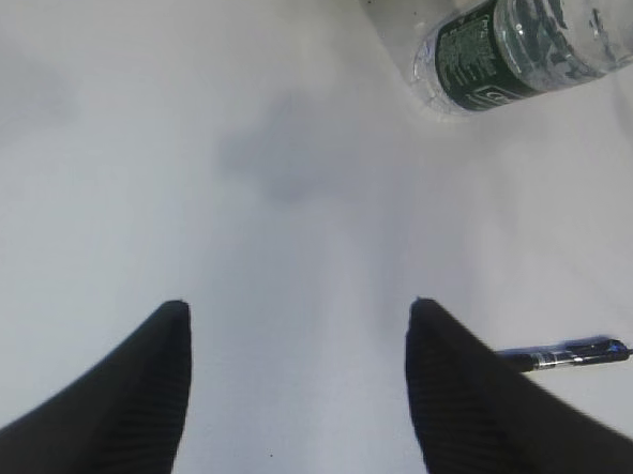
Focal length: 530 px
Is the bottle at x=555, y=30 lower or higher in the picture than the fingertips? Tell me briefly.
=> In the picture, the bottle at x=555, y=30 appears higher than the fingertips.
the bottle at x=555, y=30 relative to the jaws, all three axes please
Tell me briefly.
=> Should be 11.7 cm right, 5.8 cm up and 15.2 cm forward.
